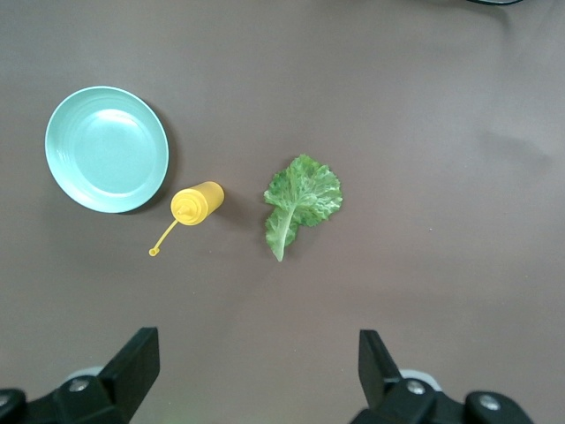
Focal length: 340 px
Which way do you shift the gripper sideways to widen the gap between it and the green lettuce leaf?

left

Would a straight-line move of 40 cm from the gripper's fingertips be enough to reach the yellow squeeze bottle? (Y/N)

Y

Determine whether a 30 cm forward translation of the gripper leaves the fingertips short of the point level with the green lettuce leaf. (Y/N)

Y

